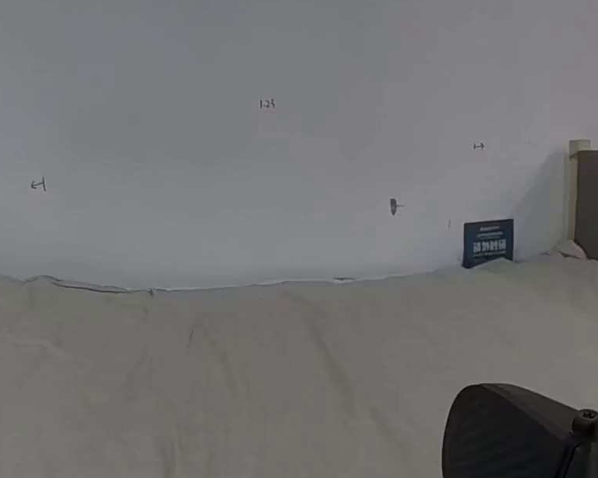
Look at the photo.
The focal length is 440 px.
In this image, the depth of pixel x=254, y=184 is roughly 115 centimetres.
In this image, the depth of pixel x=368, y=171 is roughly 119 centimetres.
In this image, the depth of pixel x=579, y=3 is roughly 120 centimetres.
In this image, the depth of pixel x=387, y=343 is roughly 76 centimetres.
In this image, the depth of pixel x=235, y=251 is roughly 118 centimetres.
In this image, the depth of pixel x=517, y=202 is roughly 128 centimetres.
